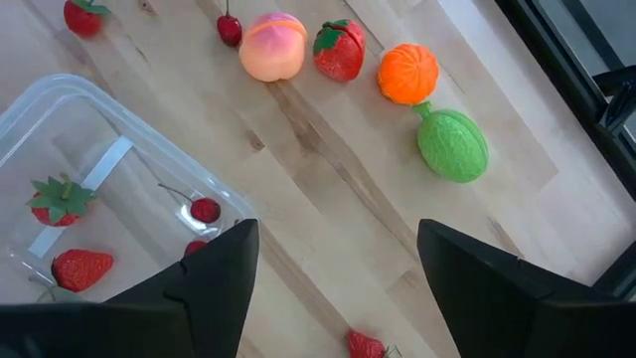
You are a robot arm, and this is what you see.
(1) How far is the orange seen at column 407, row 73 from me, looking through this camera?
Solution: Roughly 27.2 centimetres.
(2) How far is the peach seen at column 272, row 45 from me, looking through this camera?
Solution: Roughly 24.6 centimetres.
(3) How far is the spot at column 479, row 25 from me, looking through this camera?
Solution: Roughly 32.2 centimetres.
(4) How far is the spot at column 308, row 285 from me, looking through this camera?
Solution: Roughly 29.0 centimetres.
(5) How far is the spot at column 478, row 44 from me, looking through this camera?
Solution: Roughly 32.1 centimetres.
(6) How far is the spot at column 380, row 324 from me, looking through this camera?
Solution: Roughly 30.0 centimetres.
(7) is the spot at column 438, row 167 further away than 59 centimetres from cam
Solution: No.
